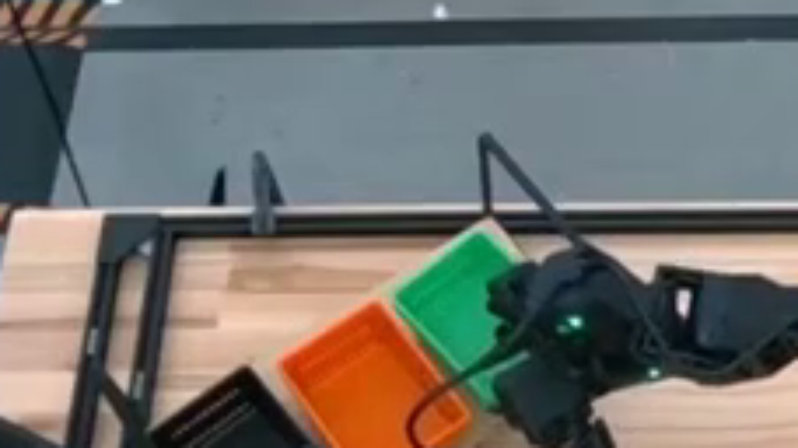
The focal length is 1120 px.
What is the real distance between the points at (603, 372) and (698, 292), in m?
0.10
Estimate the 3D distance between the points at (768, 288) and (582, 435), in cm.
21.3
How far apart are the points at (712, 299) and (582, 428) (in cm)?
18.6
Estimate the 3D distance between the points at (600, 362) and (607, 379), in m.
0.02
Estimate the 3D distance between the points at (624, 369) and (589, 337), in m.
0.05
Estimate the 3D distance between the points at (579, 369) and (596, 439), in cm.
8.0
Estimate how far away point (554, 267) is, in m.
0.82
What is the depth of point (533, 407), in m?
0.86
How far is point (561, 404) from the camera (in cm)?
87.0
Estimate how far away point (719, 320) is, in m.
0.79
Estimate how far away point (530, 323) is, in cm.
91.8
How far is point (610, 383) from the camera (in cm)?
87.4
